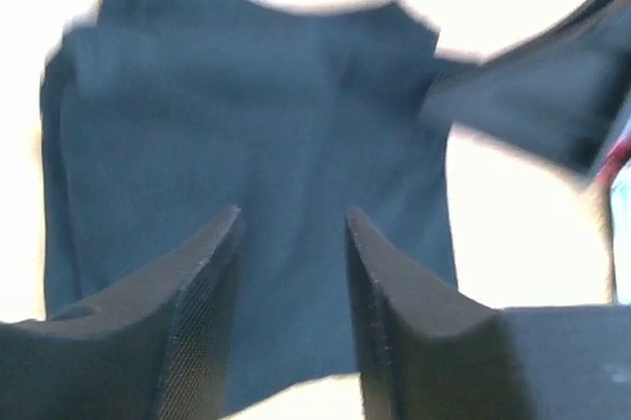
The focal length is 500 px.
Q1. how much to nudge the hand left or right for the black cloth at (x=201, y=99)
Tell me briefly.
A1. 5.2 centimeters left, roughly.

Q2. Along the tool's pointing axis, how far past the tip is the black cloth at (x=201, y=99)? Tell me briefly.
A2. Around 10.7 centimeters to go.

